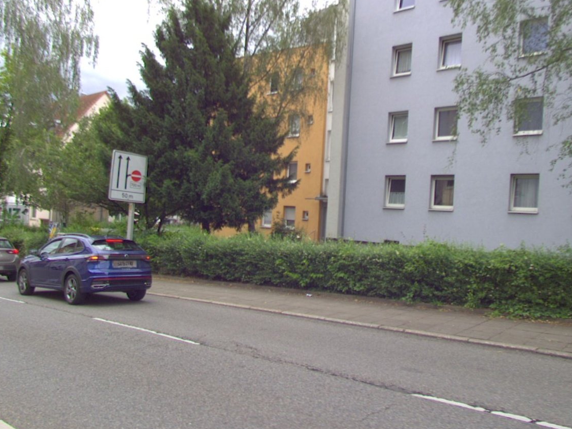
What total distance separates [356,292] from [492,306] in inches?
117

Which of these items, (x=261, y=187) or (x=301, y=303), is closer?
(x=301, y=303)

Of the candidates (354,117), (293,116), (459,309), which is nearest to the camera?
(459,309)

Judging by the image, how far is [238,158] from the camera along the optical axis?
17.5 meters

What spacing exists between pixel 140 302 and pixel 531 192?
14398 mm

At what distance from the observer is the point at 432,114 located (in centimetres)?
2063

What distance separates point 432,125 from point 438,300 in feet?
38.3

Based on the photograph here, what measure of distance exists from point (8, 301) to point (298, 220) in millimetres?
19430

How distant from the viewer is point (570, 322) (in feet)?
29.0

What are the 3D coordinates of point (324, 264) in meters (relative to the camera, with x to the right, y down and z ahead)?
(0.94, 1.17, 12.26)

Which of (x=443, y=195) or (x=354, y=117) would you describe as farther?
(x=354, y=117)

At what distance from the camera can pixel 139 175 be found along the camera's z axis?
17452 millimetres

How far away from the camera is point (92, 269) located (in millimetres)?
10613

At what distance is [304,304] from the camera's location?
38.6ft

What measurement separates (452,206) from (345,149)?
5.51 metres

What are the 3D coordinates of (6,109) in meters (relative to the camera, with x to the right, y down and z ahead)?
(-18.16, -6.64, 32.96)

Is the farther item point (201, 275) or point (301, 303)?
point (201, 275)

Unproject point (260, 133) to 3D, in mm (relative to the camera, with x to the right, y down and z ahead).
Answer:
(-899, -2814, 18204)

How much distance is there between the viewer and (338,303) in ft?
38.6

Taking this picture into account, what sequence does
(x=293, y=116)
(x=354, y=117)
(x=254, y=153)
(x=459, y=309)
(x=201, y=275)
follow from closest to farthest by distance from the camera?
(x=459, y=309) < (x=201, y=275) < (x=254, y=153) < (x=293, y=116) < (x=354, y=117)

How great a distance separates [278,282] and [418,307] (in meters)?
3.96

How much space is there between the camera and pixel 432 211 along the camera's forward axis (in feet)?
67.2

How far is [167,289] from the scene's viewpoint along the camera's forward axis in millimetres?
14933
